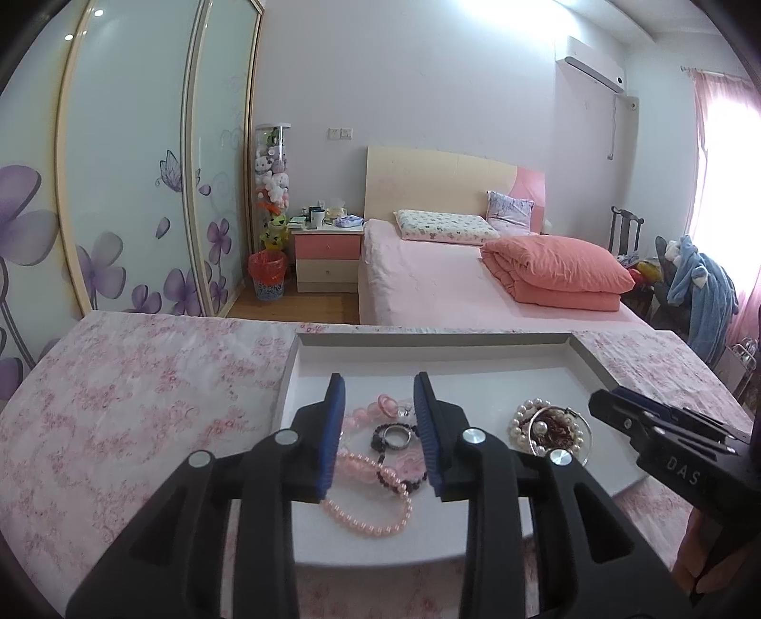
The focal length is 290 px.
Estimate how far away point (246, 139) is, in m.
1.69
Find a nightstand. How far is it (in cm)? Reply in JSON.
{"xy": [328, 250], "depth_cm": 187.2}
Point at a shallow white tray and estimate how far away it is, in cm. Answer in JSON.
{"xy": [487, 374], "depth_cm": 28.8}
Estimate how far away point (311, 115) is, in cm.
172.9
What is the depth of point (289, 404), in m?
0.22
